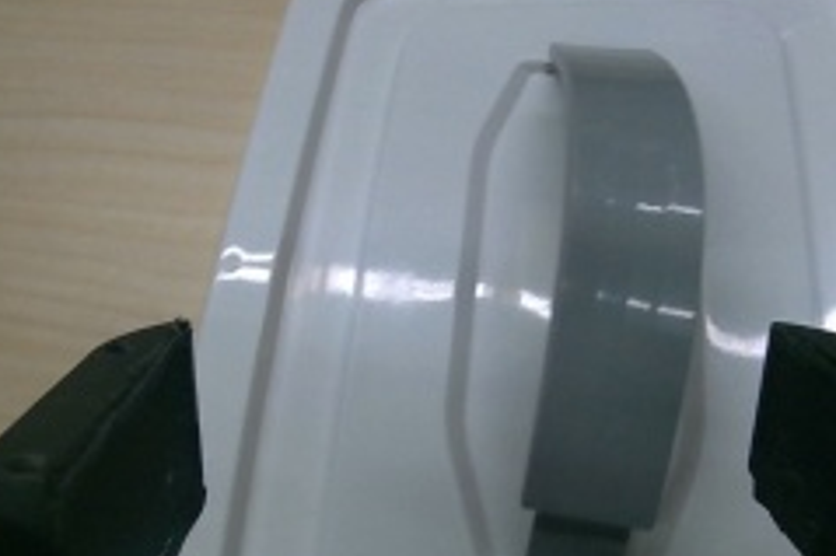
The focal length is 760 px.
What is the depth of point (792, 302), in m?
0.17
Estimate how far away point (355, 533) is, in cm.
16.6
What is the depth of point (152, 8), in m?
0.24
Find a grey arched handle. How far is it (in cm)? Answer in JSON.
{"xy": [627, 291], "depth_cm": 13.2}
